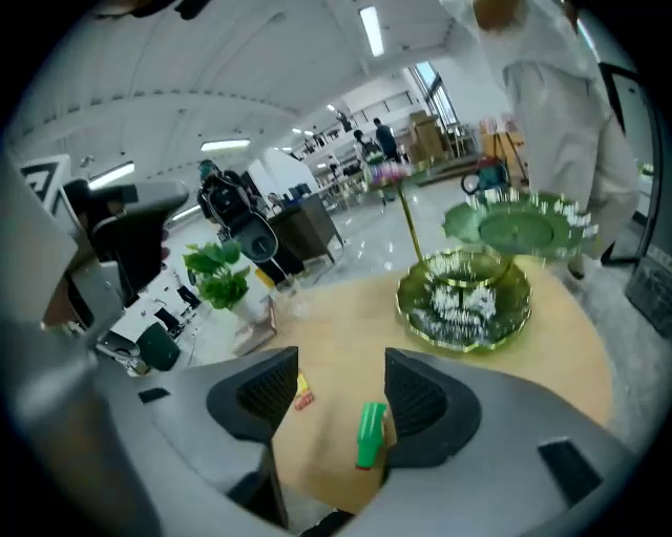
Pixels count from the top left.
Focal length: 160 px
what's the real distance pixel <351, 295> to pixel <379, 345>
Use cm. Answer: Approx. 18.2 cm.
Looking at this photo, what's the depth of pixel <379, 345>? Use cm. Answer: Approx. 27.4 cm.
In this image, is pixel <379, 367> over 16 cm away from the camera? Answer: Yes.
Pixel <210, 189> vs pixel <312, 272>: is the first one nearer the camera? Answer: Yes.
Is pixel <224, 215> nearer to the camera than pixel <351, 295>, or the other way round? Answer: Pixel <351, 295>.
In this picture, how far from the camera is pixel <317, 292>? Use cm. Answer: Approx. 53.3 cm.
